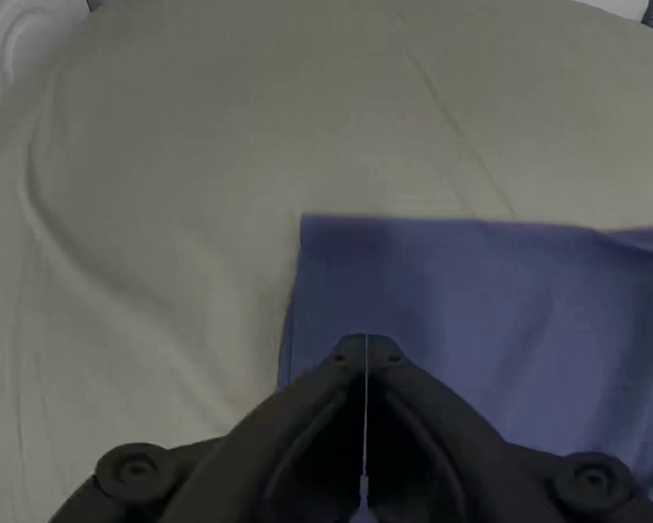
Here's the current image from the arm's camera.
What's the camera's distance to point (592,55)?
32.7 centimeters.

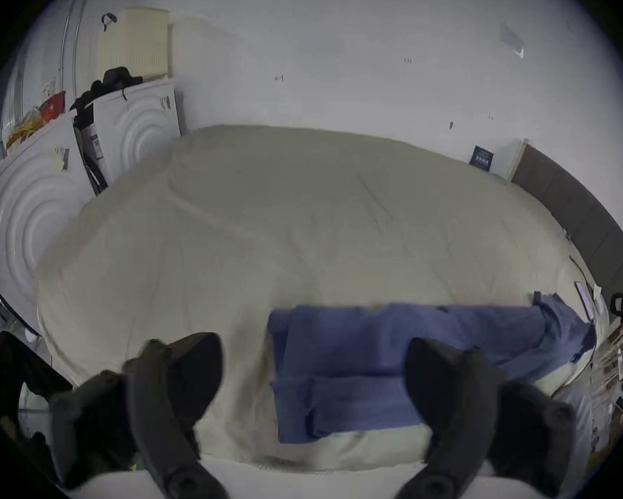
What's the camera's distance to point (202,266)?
25.9 centimeters.

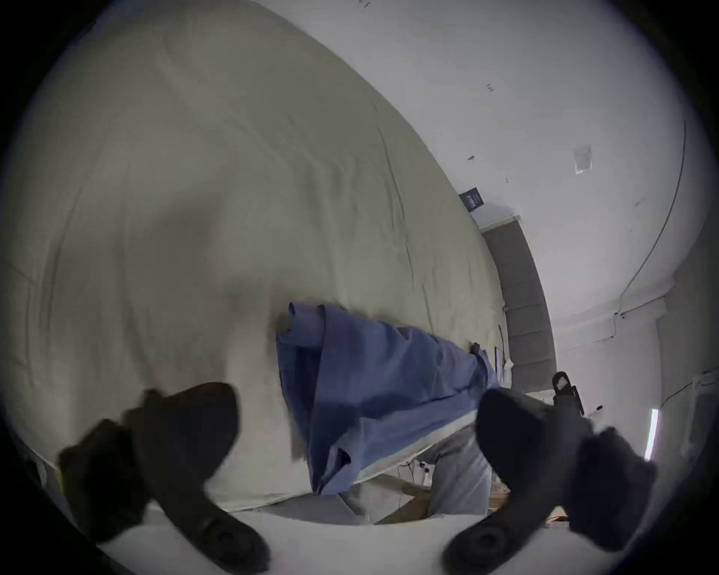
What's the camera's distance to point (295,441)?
12.7 centimeters.

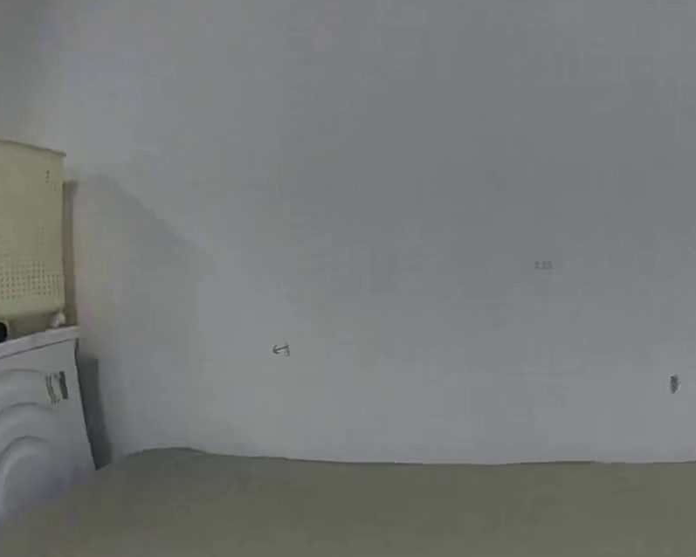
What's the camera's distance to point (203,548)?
72.6 centimeters.

